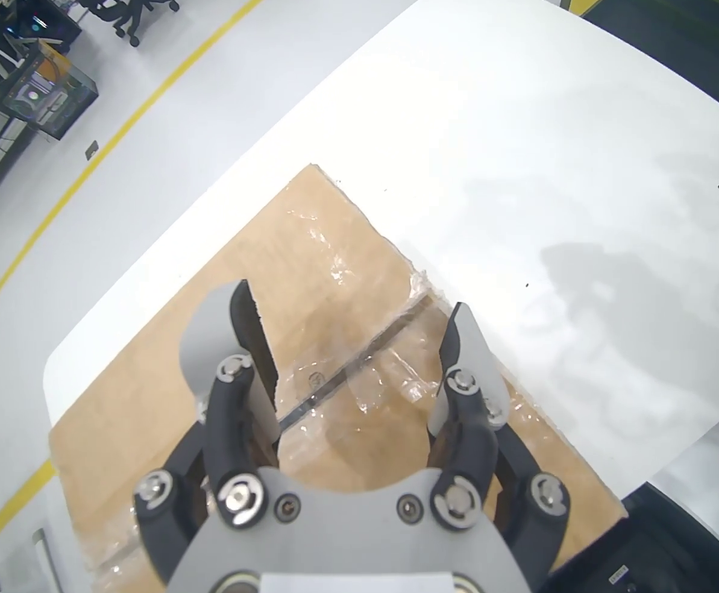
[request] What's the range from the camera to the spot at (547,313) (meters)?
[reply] The camera is 0.280m from the spot at (547,313).
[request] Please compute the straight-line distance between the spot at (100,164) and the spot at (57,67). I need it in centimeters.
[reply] Approximately 79.6cm.
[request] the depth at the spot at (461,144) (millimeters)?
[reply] 344mm or so.
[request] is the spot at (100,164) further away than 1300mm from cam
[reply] Yes
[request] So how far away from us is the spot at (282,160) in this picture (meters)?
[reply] Close to 0.415m.
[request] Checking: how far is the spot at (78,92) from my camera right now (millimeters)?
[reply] The camera is 1771mm from the spot at (78,92).
